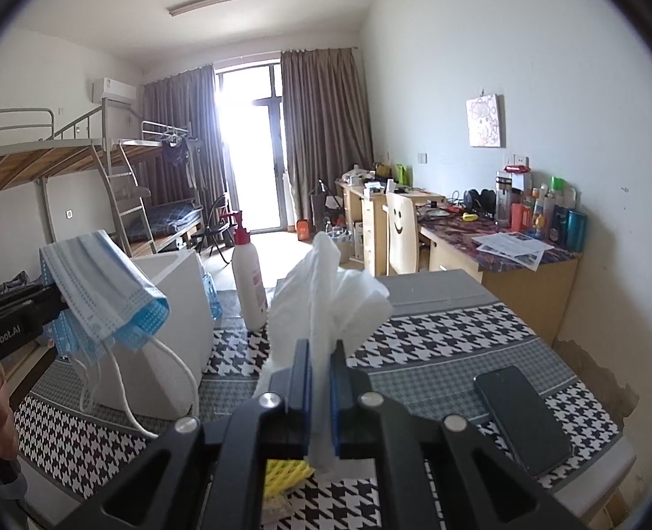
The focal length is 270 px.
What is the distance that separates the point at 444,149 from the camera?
5.634 feet

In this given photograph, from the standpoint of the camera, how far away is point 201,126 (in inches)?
126.87

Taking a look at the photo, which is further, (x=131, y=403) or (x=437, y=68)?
(x=437, y=68)

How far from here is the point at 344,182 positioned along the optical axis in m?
3.084

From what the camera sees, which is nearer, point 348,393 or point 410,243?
point 348,393

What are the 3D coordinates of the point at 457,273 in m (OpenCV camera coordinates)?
(0.319, 0.018, 0.603)

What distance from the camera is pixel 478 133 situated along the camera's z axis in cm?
126.5

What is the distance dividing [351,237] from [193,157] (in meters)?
2.414

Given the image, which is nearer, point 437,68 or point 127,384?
point 127,384

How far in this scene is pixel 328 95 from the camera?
3.285 m

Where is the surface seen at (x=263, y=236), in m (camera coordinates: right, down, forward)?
(-0.903, -0.414, 3.849)

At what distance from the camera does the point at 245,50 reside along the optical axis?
2.891 meters

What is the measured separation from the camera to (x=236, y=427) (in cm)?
5.8

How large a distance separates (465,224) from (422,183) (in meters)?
1.328

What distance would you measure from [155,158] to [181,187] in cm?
67.4

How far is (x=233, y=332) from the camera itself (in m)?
0.441

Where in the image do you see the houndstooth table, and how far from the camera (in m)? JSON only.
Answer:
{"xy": [452, 330], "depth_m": 0.405}

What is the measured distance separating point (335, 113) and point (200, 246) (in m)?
2.591
